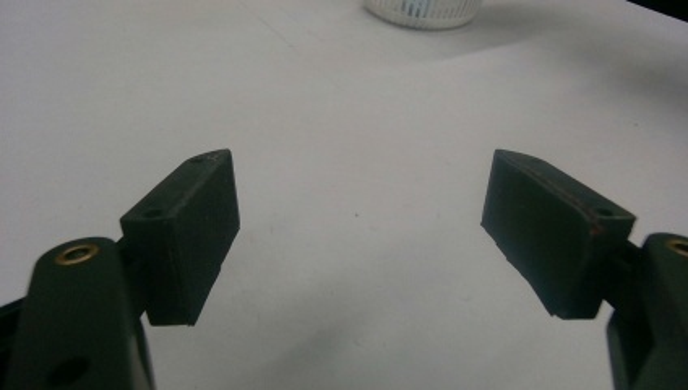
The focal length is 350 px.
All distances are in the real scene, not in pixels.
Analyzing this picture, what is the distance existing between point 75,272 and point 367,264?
0.370 ft

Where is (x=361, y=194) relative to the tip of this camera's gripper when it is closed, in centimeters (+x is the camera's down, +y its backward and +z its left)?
(0.4, -7.9, -0.4)

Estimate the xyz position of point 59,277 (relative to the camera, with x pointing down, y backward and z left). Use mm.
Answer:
(15, -63, 52)

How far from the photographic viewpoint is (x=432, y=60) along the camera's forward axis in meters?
0.306

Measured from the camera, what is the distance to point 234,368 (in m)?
0.122

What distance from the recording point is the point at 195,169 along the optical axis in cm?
9.2

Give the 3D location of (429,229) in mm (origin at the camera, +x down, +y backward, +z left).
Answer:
(17, -177, -42)

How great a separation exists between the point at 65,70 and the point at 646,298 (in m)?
0.305

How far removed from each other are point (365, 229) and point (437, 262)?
0.037m

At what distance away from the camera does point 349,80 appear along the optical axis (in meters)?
0.266

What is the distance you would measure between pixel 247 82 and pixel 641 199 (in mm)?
265

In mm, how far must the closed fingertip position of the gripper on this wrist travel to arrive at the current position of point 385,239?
68

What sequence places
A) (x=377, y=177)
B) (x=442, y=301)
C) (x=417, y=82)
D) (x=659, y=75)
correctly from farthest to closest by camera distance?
(x=659, y=75) > (x=417, y=82) > (x=377, y=177) > (x=442, y=301)

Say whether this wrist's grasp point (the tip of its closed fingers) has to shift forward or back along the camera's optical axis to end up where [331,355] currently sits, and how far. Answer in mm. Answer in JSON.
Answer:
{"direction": "forward", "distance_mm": 22}

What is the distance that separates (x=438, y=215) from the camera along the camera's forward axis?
18.4 cm

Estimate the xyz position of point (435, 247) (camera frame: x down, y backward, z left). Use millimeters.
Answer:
(25, -169, -44)

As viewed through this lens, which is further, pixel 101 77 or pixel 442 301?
pixel 101 77

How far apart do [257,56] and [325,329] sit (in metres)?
0.219

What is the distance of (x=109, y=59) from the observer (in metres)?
0.244

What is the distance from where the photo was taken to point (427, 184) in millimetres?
198

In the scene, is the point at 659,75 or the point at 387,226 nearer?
the point at 387,226

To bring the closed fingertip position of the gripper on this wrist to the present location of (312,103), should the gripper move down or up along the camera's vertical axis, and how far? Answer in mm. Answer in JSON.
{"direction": "up", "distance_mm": 58}

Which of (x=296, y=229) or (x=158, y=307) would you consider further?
(x=296, y=229)

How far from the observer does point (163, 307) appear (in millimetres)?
77

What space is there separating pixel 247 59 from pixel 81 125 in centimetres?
12.2

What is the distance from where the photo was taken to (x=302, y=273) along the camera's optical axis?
0.151 metres

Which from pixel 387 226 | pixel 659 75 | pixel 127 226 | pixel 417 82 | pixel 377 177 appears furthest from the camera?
pixel 659 75
